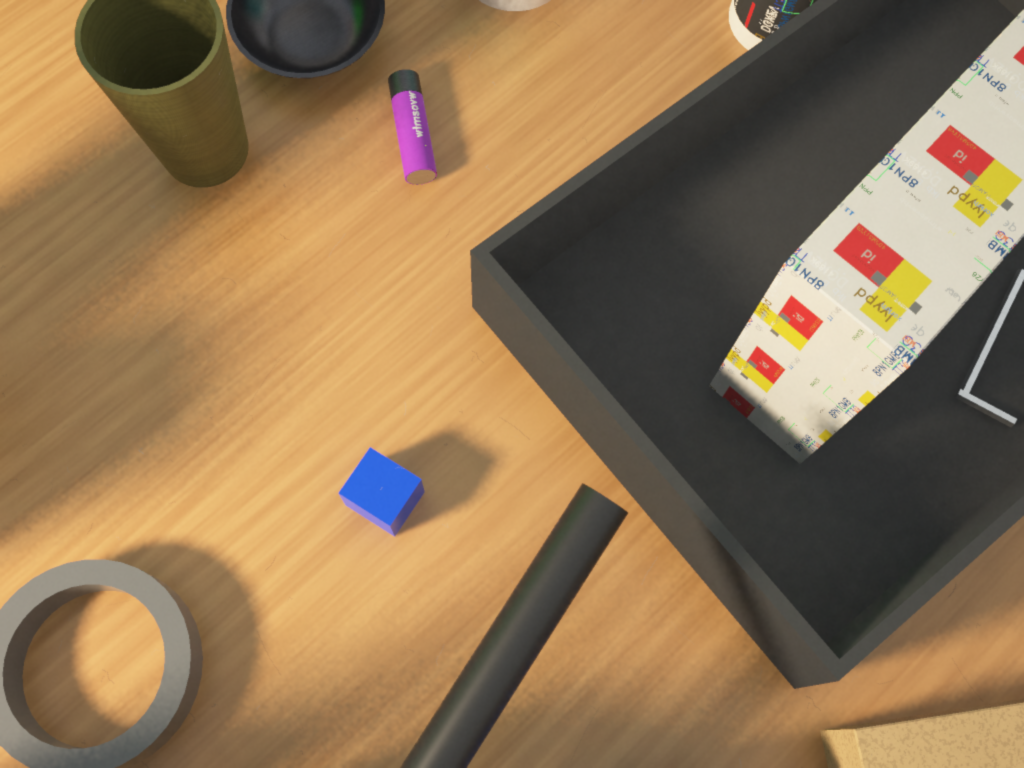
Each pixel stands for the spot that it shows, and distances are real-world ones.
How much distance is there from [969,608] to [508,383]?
264 mm

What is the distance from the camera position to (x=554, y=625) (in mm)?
441

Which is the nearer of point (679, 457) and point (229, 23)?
point (679, 457)

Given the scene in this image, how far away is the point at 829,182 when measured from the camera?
25.33 inches

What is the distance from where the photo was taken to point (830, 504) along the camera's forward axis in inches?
23.08

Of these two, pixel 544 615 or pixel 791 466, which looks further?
pixel 791 466

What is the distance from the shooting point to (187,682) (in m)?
0.533

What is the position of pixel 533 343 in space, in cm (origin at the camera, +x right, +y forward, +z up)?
(1.1, 55.9, 2.0)

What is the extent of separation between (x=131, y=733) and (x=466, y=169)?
0.345 meters

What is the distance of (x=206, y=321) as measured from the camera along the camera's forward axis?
0.613 metres

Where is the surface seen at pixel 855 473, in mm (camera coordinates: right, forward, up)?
(181, 591, -47)

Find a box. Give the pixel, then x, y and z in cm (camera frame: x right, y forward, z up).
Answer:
(888,261), at (15.1, 45.0, 4.9)

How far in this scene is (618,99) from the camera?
0.661 m

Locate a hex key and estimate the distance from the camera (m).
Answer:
(985, 352), 0.608 m

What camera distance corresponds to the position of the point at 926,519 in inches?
23.02

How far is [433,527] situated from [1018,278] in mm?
349

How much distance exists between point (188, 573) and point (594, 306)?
25.6 centimetres

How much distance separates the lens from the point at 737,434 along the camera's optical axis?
0.597 meters

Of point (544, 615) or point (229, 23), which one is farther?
point (229, 23)
